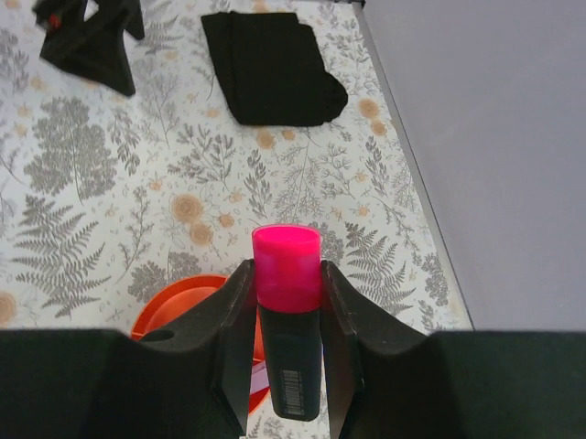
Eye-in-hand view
| the spot at pixel (295, 273) camera distance | 130 mm |
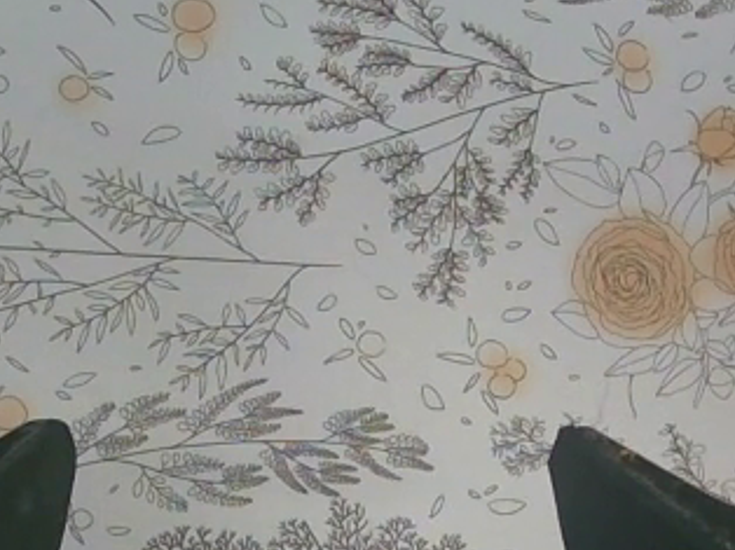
| the spot at pixel (544, 516) camera distance | 272 mm |
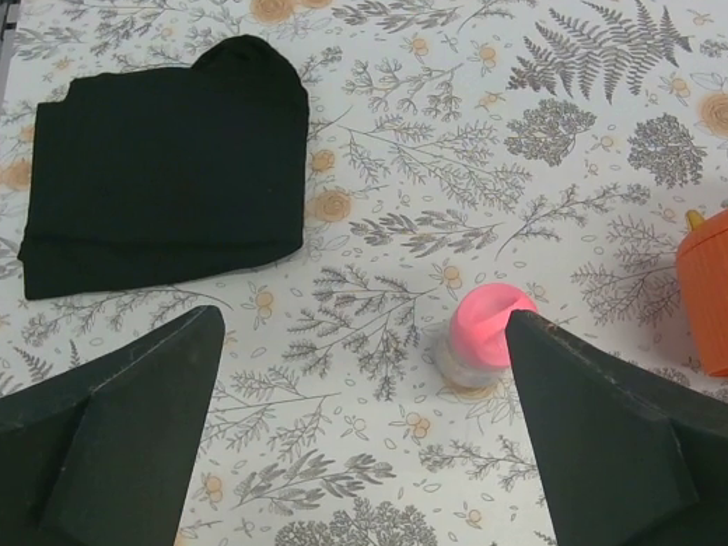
| the spot at pixel (203, 167) camera distance | 419 mm |
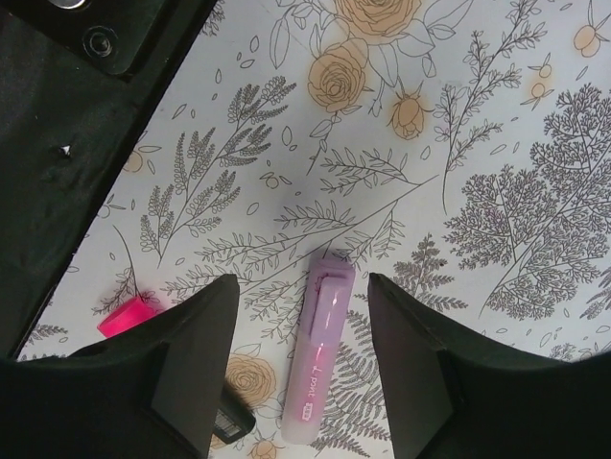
| the spot at pixel (337, 439) camera distance | 243 mm |
